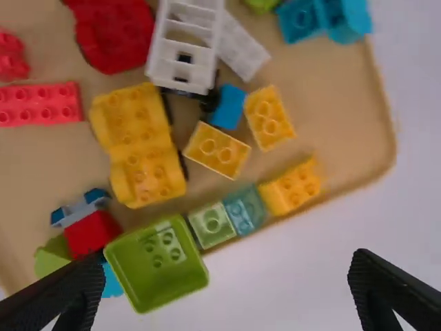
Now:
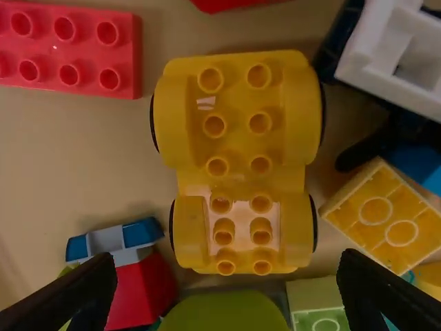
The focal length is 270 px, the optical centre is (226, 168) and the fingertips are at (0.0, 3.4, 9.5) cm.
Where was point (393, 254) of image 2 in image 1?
[226, 167]
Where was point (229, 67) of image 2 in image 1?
[121, 94]
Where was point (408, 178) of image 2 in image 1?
[216, 126]
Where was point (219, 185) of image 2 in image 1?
[130, 152]
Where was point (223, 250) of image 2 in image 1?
[141, 189]
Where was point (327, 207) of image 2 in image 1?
[186, 150]
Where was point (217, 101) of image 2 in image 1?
[118, 110]
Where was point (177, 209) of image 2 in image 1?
[112, 170]
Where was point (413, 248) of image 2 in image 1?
[234, 162]
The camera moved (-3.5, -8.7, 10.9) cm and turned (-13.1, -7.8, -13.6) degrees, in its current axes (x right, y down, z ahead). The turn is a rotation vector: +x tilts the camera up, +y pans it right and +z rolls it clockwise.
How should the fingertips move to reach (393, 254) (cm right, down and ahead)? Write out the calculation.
Match in image 1: (226, 167)
Lens distortion: small
Without the rotation = (226, 167) rotated by (13.1, 7.8, 13.6) degrees = (271, 109)
Disparity in y = 109 - 254 = -145 px
Pixels from centre = 109 - 168 = -59 px
Depth = (focal length · move down - pixels from centre · move ahead) / disparity = (270 · (-8.7) - (-59) · 10.9) / (-145) = (-2349 - (-643.1)) / (-145) = -1705.9 / (-145) = 11.8 cm
Right of the camera = (x - centre x) · depth / focal length = (393 - 226) · 11.8 / 270 = 7.3 cm
Down from the camera = (y - centre y) · depth / focal length = (254 - 168) · 11.8 / 270 = 3.8 cm
Offset = (right, down, depth) - fingertips = (7.3, 3.8, 11.8) - (0.0, 3.4, 9.5) = (7.3, 0.4, 2.3) cm
Between the fingers? no
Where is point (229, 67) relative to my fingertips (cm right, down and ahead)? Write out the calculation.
Match in image 1: (121, 94)
Lens distortion: small
Without the rotation = (121, 94) rotated by (13.1, 7.8, 13.6) degrees = (182, 6)
Disparity in y = 6 - 67 = -61 px
Pixels from centre = 6 - 168 = -162 px
Depth = (focal length · move down - pixels from centre · move ahead) / disparity = (270 · (-8.7) - (-162) · 10.9) / (-61) = (-2349 - (-1765.8)) / (-61) = -583.2 / (-61) = 9.6 cm
Right of the camera = (x - centre x) · depth / focal length = (229 - 226) · 9.6 / 270 = 0.1 cm
Down from the camera = (y - centre y) · depth / focal length = (67 - 168) · 9.6 / 270 = -3.6 cm
Offset = (right, down, depth) - fingertips = (0.1, -3.6, 9.6) - (0.0, 3.4, 9.5) = (0.1, -7.0, 0.1) cm
Between the fingers? no
